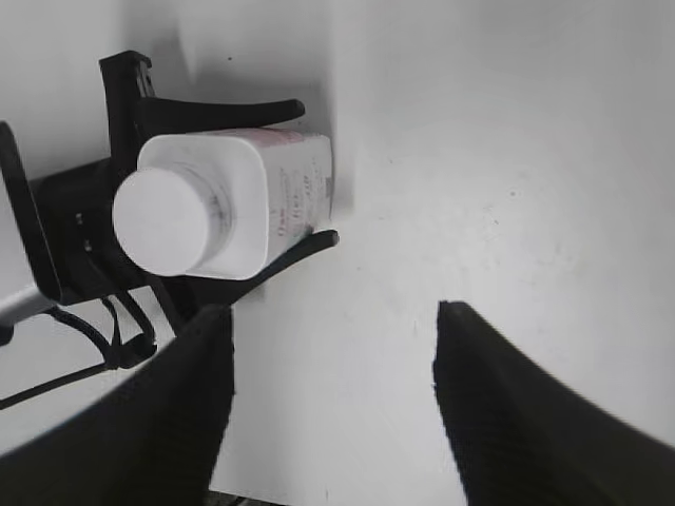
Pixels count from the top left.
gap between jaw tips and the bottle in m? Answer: approx 0.075 meters
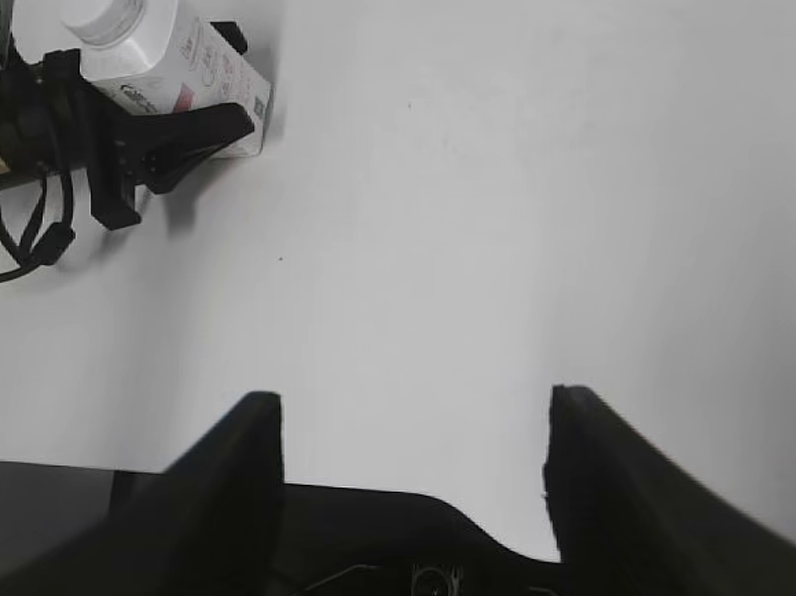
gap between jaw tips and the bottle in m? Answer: approx 0.305 meters
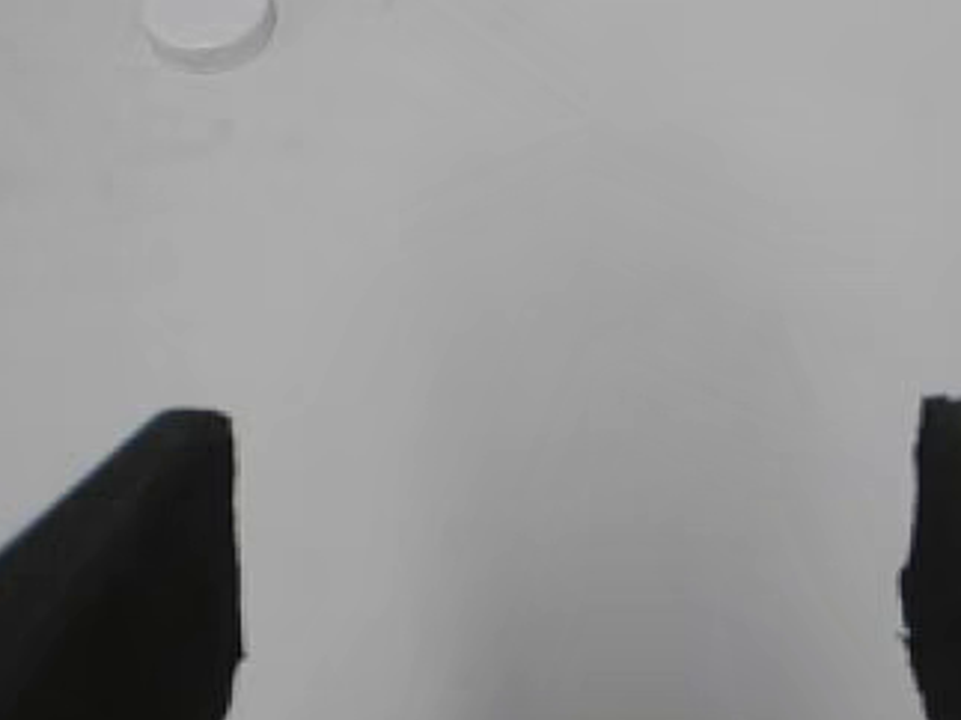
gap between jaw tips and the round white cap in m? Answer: approx 0.346 meters
